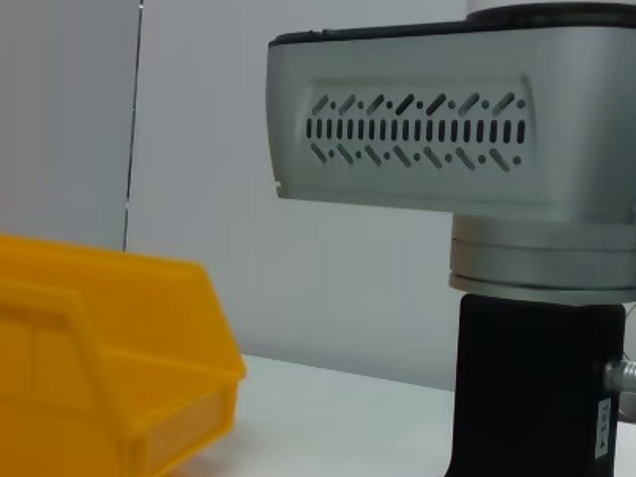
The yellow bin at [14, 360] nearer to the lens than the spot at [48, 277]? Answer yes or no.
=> yes
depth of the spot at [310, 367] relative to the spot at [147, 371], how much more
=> Looks like 26.9 cm.
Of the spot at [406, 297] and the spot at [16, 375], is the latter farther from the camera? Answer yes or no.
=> no
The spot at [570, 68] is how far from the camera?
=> 22.7 cm or so.
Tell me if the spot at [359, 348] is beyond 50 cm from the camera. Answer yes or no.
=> yes
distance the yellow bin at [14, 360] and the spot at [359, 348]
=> Looks like 44.1 cm.
